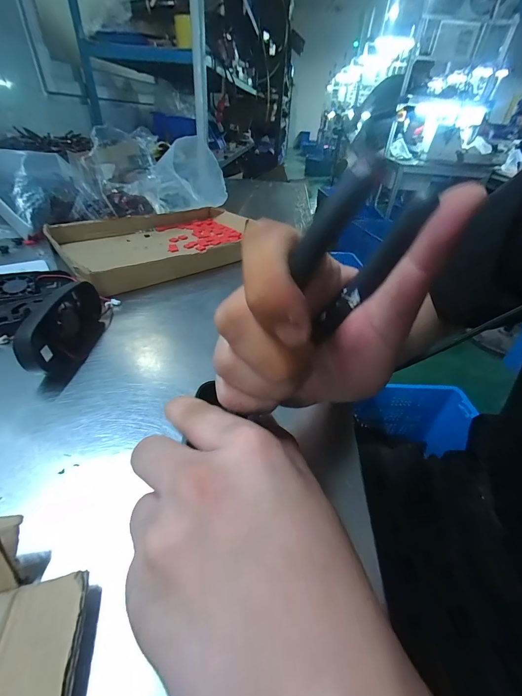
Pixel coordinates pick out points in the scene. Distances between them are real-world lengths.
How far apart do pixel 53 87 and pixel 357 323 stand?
1372mm

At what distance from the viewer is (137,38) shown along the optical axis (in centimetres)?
100.7

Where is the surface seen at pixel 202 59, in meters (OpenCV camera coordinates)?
(-0.206, -1.004, 1.037)

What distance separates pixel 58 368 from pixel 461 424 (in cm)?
58.1

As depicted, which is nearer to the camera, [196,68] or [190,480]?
[190,480]

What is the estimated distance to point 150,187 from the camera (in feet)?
2.204

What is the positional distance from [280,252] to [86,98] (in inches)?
56.88

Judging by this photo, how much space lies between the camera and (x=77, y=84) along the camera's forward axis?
1.059m

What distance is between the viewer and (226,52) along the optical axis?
4.432 feet

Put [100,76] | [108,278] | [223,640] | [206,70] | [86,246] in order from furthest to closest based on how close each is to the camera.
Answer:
[100,76] → [206,70] → [86,246] → [108,278] → [223,640]

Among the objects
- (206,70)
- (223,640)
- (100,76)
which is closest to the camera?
(223,640)

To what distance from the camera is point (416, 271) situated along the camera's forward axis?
0.389ft

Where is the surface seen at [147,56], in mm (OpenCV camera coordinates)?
(-404, -1036, 1057)

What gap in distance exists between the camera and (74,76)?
103.5 centimetres

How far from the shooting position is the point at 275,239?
106mm

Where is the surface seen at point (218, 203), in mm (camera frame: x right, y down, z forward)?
(-102, -348, 717)

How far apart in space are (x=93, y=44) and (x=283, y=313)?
150.6cm

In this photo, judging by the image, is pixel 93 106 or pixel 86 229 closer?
pixel 86 229

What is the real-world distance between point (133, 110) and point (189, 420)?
1841 millimetres

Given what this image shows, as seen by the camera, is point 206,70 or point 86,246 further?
point 206,70

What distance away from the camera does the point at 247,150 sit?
234.6cm

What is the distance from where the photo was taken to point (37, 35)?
0.882 meters

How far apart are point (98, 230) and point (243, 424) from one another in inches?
21.45
